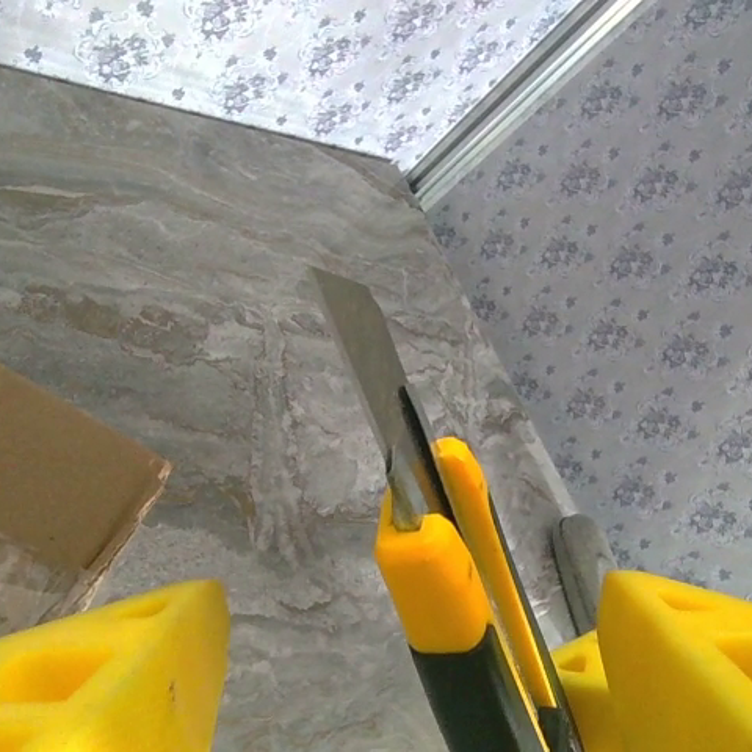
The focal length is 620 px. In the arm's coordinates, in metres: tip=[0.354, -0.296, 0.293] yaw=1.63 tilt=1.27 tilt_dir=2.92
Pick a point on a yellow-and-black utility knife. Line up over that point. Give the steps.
Yellow-and-black utility knife: at (478, 649)
Going straight down, the gripper lands at: (409, 608)
Offset right in the image ≈ 0.008 m
Offset up in the image ≈ -0.005 m
Image right, in the arm's axes = (cos(yaw), sin(yaw)) = (cos(1.63), sin(1.63)) = (-0.059, 0.998)
Image up, in the arm's axes = (-sin(yaw), cos(yaw)) = (-0.998, -0.059)
Move = offset right × image right + offset up × image up = 0.008 × (-0.059, 0.998) + (-0.005) × (-0.998, -0.059) = (0.005, 0.008) m
New position = tip + move = (0.354, -0.296) + (0.005, 0.008) = (0.359, -0.288) m
Distance to move = √(0.005² + 0.008²) = 0.009 m
Lined up before the move (within 0.02 m)? 0.009 < 0.02, so yes
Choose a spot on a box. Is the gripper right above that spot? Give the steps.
Box: at (19, 494)
Going straight down, the gripper lands at: (409, 608)
Offset right in the image ≈ -0.046 m
Offset up in the image ≈ 0.047 m
Image right, in the arm's axes = (cos(yaw), sin(yaw)) = (cos(1.63), sin(1.63)) = (-0.059, 0.998)
Image up, in the arm's axes = (-sin(yaw), cos(yaw)) = (-0.998, -0.059)
Move = offset right × image right + offset up × image up = -0.046 × (-0.059, 0.998) + 0.047 × (-0.998, -0.059) = (-0.044, -0.049) m
New position = tip + move = (0.354, -0.296) + (-0.044, -0.049) = (0.310, -0.345) m
Distance to move = √((-0.044)² + (-0.049)²) = 0.066 m
Lined up (within 0.02 m)? 0.066 ≥ 0.02, so no
